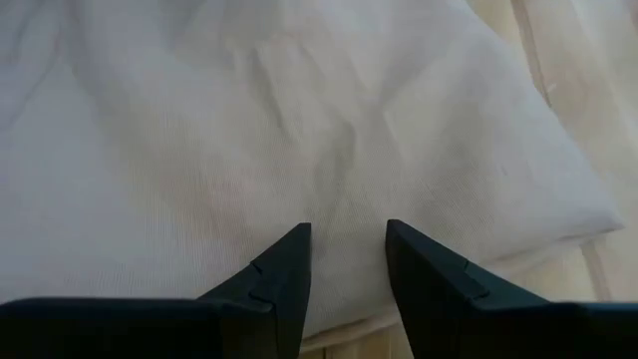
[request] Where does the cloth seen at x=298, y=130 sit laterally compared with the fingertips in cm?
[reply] left by 2.0 cm
